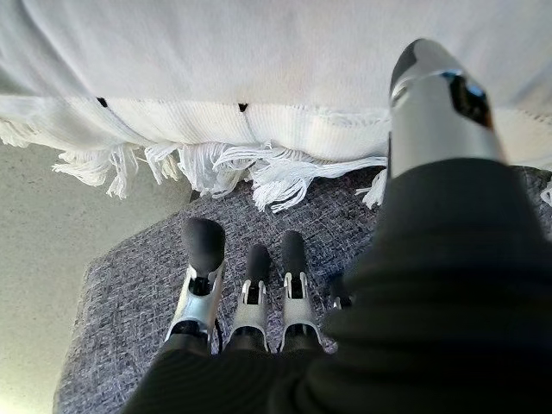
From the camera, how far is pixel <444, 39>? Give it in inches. 4.0 in
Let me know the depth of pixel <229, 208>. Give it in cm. 22.7 cm
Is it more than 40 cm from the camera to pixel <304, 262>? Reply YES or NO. NO
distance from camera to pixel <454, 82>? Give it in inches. 2.4 in
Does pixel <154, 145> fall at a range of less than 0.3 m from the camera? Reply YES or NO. YES
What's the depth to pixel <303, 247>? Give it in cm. 16.5 cm
